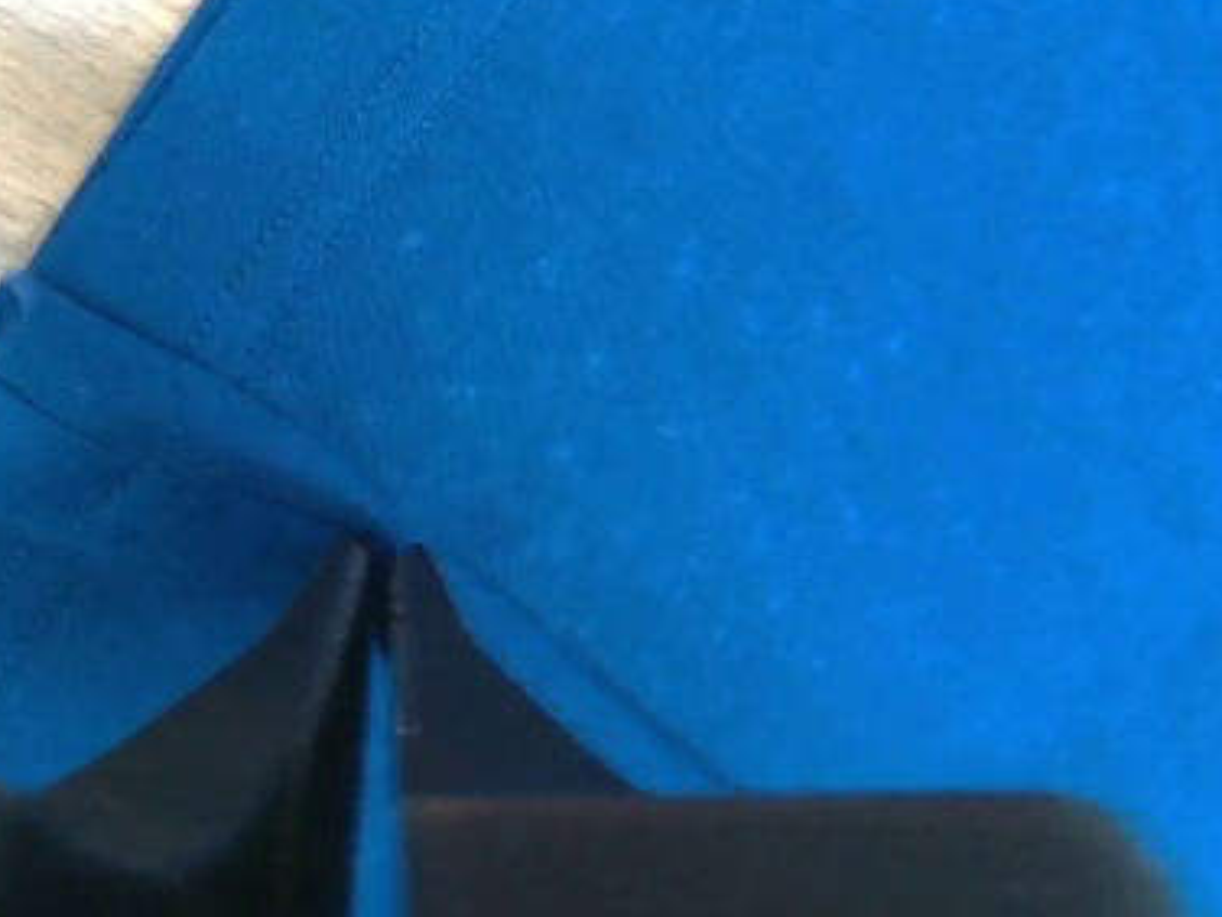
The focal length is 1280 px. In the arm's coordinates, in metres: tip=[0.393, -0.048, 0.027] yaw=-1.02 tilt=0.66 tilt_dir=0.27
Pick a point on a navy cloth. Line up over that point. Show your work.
Navy cloth: at (801, 164)
Where the gripper would land: (361, 543)
Gap right in the picture ≈ 0.055 m
Gap up in the picture ≈ 0.046 m
Picture right, in the arm's axes = (cos(yaw), sin(yaw)) = (cos(-1.02), sin(-1.02)) = (0.523, -0.852)
Picture up, in the arm's axes = (-sin(yaw), cos(yaw)) = (0.852, 0.523)
Move = gap right × picture right + gap up × picture up = 0.055 × (0.523, -0.852) + 0.046 × (0.852, 0.523) = (0.068, -0.023) m
Target = tip + move = (0.393, -0.048) + (0.068, -0.023) = (0.461, -0.071) m
Distance to move = √(0.068² + (-0.023)²) = 0.072 m
Lined up before the move (within 0.02 m)? 0.072 ≥ 0.02, so no
